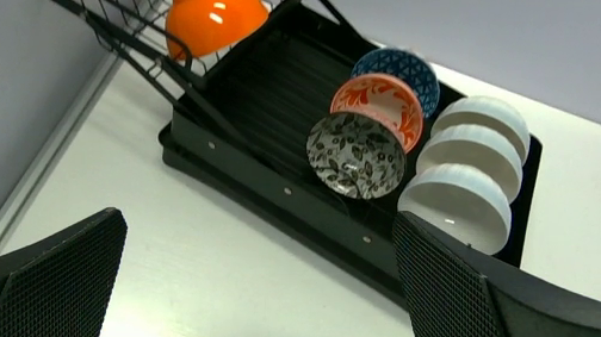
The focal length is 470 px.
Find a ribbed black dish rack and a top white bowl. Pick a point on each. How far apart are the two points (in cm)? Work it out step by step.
Ribbed black dish rack: at (249, 100), depth ≈ 62.6 cm
Top white bowl: at (483, 111), depth ≈ 55.0 cm
Offset in the image plane ≈ 28.2 cm
Depth offset = 62.6 - 55.0 = 7.6 cm
Total distance = √(offset in the image plane² + depth offset²) = √(28.2² + 7.6²) = 29.2 cm
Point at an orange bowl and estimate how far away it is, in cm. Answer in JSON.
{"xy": [215, 11], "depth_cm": 46.0}
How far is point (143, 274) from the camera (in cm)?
49.7
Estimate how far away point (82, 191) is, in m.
0.534
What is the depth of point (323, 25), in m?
0.679
